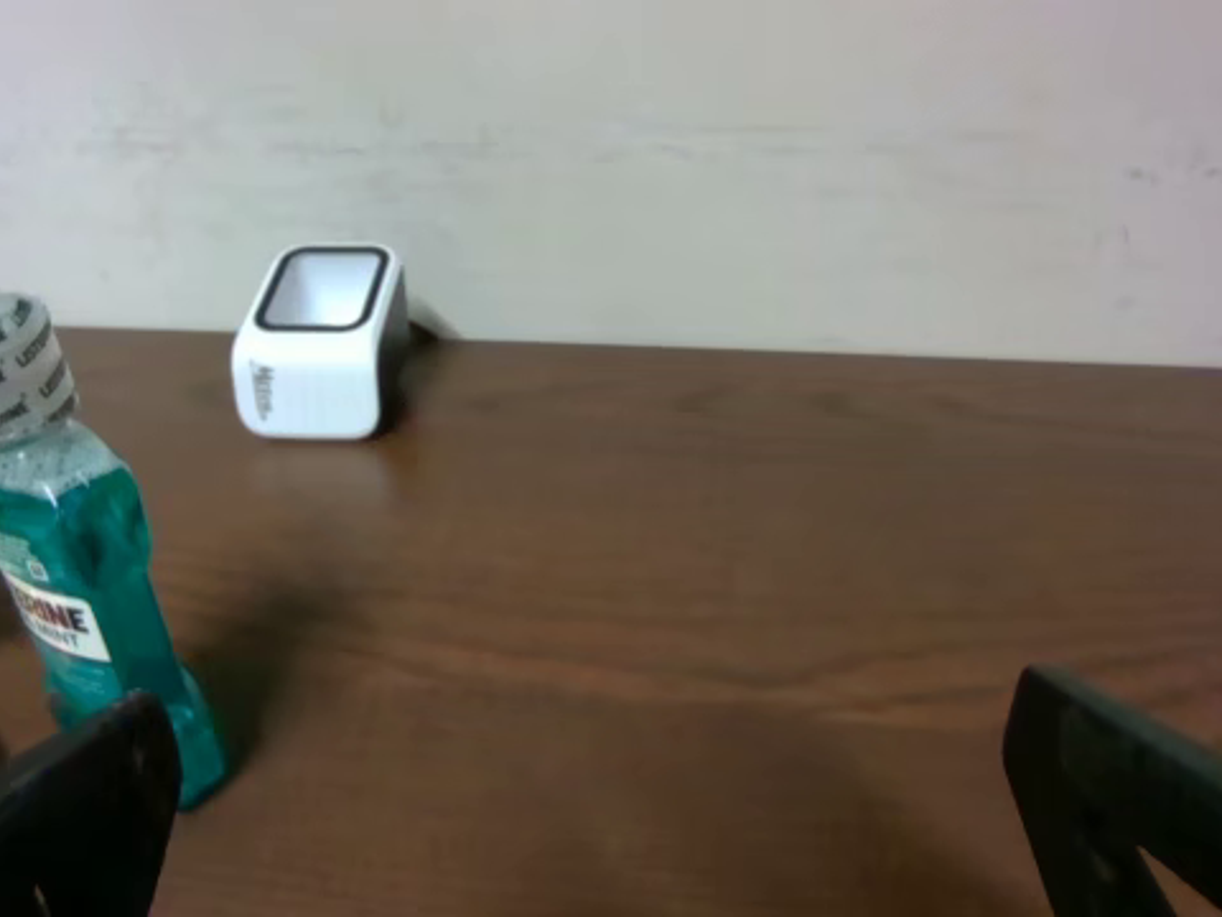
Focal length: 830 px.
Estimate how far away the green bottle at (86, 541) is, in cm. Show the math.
Real size ≈ 4.3 cm
Edges: (6, 579), (144, 515)
Size in pixels = sqrt((144 - 6)^2 + (579 - 515)^2) = 152 px
Distance = focal length * real size / size in pixels = 830 * 4.3 / 152 = 23.5 cm
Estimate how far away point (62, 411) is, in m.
0.234
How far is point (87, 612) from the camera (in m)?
0.236
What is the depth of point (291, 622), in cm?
35.9
